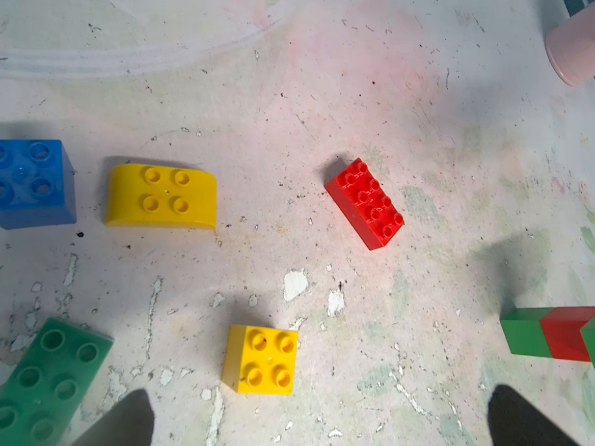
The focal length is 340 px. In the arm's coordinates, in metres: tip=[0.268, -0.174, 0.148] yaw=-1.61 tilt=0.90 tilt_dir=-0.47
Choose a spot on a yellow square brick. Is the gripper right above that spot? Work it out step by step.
Yellow square brick: pixel (261, 351)
Where the gripper would land: (214, 352)
Offset right in the image ~ 0.016 m
Offset up in the image ~ 0.004 m
Image right, in the arm's axes = (cos(yaw), sin(yaw)) = (cos(-1.61), sin(-1.61)) = (-0.039, -0.999)
Image up, in the arm's axes = (-sin(yaw), cos(yaw)) = (0.999, -0.039)
Move = offset right * image right + offset up * image up = 0.016 * (-0.039, -0.999) + 0.004 * (0.999, -0.039) = (0.003, -0.016) m
Goal = tip + move = (0.268, -0.174) + (0.003, -0.016) = (0.271, -0.190) m
Distance to move = sqrt(0.003**2 + (-0.016)**2) = 0.016 m
Lined up (within 0.02 m)? 0.016 < 0.02, so yes
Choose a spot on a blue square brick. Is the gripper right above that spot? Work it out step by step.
Blue square brick: pixel (23, 170)
Where the gripper would land: (214, 352)
Offset right in the image ~ -0.103 m
Offset up in the image ~ 0.080 m
Image right, in the arm's axes = (cos(yaw), sin(yaw)) = (cos(-1.61), sin(-1.61)) = (-0.039, -0.999)
Image up, in the arm's axes = (-sin(yaw), cos(yaw)) = (0.999, -0.039)
Move = offset right * image right + offset up * image up = -0.103 * (-0.039, -0.999) + 0.080 * (0.999, -0.039) = (0.084, 0.100) m
Goal = tip + move = (0.268, -0.174) + (0.084, 0.100) = (0.352, -0.074) m
Distance to move = sqrt(0.084**2 + 0.100**2) = 0.131 m
Lined up (within 0.02 m)? 0.131 >= 0.02, so no
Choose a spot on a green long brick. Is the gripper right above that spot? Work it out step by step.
Green long brick: pixel (522, 323)
Where the gripper would land: (214, 352)
Offset right in the image ~ 0.267 m
Offset up in the image ~ 0.015 m
Image right, in the arm's axes = (cos(yaw), sin(yaw)) = (cos(-1.61), sin(-1.61)) = (-0.039, -0.999)
Image up, in the arm's axes = (-sin(yaw), cos(yaw)) = (0.999, -0.039)
Move = offset right * image right + offset up * image up = 0.267 * (-0.039, -0.999) + 0.015 * (0.999, -0.039) = (0.005, -0.267) m
Goal = tip + move = (0.268, -0.174) + (0.005, -0.267) = (0.273, -0.441) m
Distance to move = sqrt(0.005**2 + (-0.267)**2) = 0.267 m
Lined up (within 0.02 m)? 0.267 >= 0.02, so no
